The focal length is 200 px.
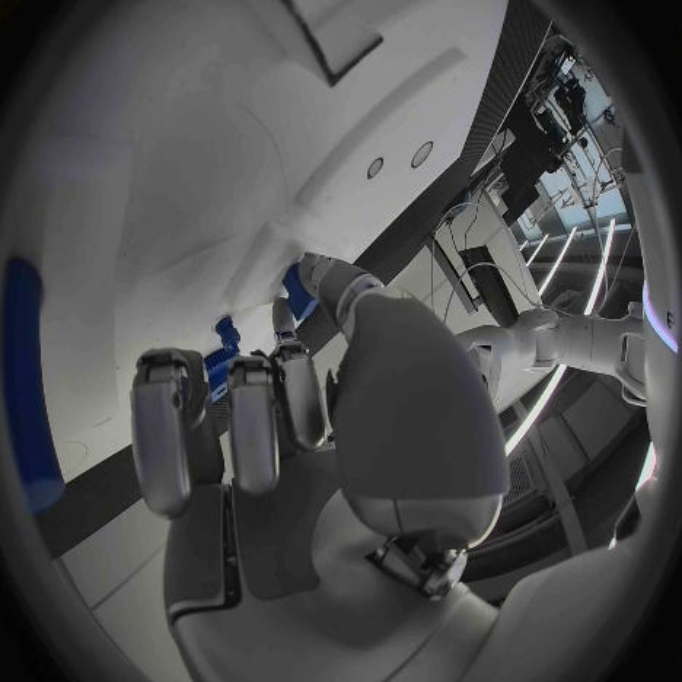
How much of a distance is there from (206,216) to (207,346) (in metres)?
0.100

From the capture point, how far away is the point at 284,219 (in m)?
0.092

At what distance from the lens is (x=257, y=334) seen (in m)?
0.196

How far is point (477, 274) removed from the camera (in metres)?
0.602

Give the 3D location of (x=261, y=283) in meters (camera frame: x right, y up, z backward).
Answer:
(-0.053, 0.031, -0.123)

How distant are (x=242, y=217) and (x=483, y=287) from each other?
2.571ft

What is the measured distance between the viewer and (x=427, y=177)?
160 mm

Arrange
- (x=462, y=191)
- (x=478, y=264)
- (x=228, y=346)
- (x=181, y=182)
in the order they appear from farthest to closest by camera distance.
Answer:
(x=478, y=264), (x=462, y=191), (x=228, y=346), (x=181, y=182)

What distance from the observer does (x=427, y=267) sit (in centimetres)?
122.1

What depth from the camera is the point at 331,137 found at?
69mm

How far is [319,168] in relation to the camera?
0.081 metres

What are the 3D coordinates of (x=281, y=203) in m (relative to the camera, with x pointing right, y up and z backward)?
(-0.028, 0.053, -0.083)

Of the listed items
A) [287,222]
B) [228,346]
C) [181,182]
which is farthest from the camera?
[228,346]

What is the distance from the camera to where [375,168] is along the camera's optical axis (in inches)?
3.94

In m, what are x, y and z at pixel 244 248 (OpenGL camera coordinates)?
(-0.048, 0.037, -0.088)

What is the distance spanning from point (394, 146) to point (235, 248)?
0.100 m

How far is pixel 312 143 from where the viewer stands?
6.6 centimetres

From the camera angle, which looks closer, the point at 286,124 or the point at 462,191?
the point at 286,124

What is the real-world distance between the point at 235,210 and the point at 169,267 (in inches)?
1.29

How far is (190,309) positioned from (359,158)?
0.110 m

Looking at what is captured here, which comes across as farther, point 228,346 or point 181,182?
point 228,346

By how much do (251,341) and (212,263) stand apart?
0.426 ft

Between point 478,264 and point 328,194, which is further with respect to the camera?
point 478,264
